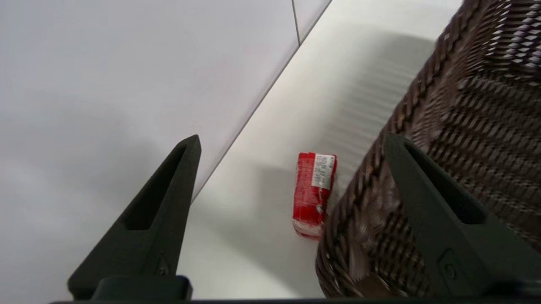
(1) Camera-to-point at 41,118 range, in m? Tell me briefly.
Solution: The point at 41,118 sits about 0.167 m away.
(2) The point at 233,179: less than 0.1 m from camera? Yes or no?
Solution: no
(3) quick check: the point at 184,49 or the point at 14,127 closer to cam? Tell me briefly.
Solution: The point at 14,127 is closest.
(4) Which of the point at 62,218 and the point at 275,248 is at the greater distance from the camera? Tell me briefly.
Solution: The point at 275,248, I'd say.
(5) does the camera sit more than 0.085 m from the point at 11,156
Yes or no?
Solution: yes
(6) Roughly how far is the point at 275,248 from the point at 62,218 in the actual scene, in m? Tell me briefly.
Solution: About 0.177 m apart.
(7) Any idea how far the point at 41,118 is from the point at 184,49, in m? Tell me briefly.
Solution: Roughly 0.112 m.
